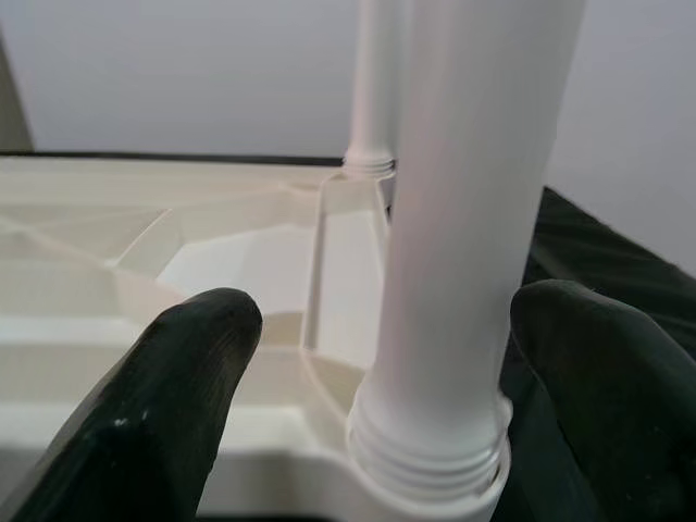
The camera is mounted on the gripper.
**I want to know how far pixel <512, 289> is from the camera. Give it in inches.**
Its depth is about 4.0 inches.

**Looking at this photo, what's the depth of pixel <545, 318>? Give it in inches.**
That's 3.4 inches.

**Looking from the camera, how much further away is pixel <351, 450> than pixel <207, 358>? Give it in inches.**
Pixel <351, 450> is 1.9 inches farther back.

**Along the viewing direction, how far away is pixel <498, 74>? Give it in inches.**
The depth is 3.3 inches.

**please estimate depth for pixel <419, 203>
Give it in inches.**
Its depth is about 3.8 inches.

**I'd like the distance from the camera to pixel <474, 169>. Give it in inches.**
3.6 inches or so.

